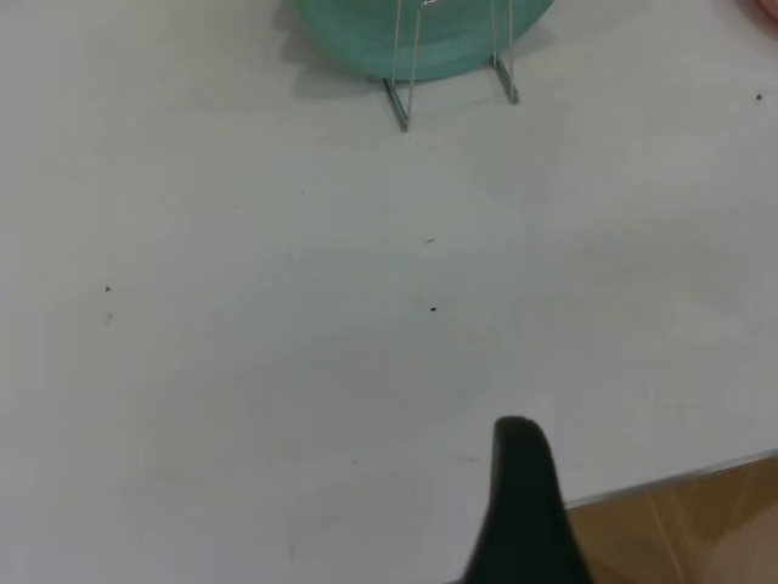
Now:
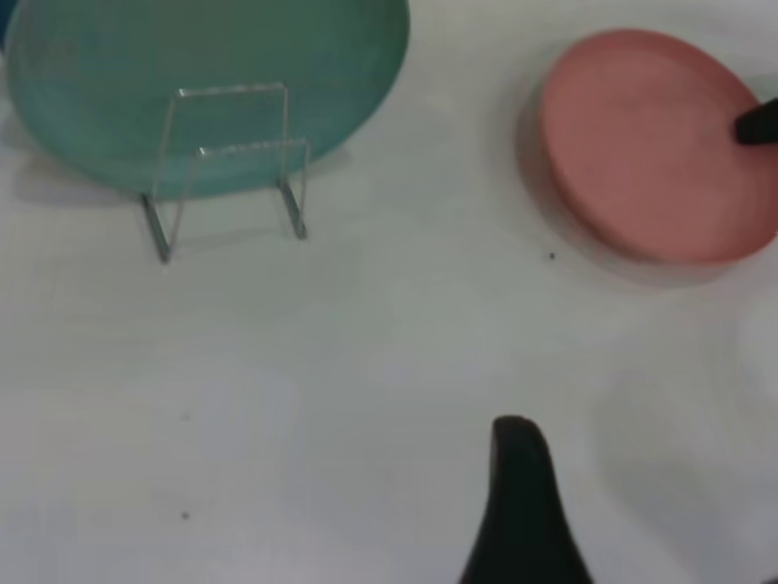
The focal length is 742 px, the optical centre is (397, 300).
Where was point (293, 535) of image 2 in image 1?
[519, 324]
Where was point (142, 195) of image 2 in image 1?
[384, 80]
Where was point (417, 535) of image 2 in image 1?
[632, 327]
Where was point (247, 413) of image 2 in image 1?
[475, 235]
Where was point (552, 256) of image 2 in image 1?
[760, 97]
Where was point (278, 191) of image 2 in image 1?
[492, 69]
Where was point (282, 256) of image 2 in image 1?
[498, 119]
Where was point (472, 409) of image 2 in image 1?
[681, 228]
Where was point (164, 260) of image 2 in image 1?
[404, 130]
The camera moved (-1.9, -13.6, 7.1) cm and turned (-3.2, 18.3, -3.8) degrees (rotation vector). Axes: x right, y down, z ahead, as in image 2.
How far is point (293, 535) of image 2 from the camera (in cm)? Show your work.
Match in image 1: (519, 324)
Lens distortion: small
Without the rotation = (519, 324) rotated by (3.2, -18.3, 3.8) degrees = (280, 282)
Shift in y = 282 - 535 = -253 px
Pixels from centre = 282 - 300 = -18 px
Depth = (focal length * move down - pixels from centre * move ahead) / shift = (742 * (-13.6) - (-18) * 7.1) / (-253) = (-10091.2 - (-127.8)) / (-253) = -9963.4 / (-253) = 39.4 cm
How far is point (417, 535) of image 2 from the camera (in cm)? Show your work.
Match in image 1: (632, 327)
Lens distortion: small
Without the rotation = (632, 327) rotated by (3.2, -18.3, 3.8) degrees = (387, 292)
Shift in y = 292 - 535 = -243 px
Pixels from centre = 292 - 300 = -8 px
Depth = (focal length * move down - pixels from centre * move ahead) / shift = (742 * (-13.6) - (-8) * 7.1) / (-243) = (-10091.2 - (-56.8)) / (-243) = -10034.4 / (-243) = 41.3 cm
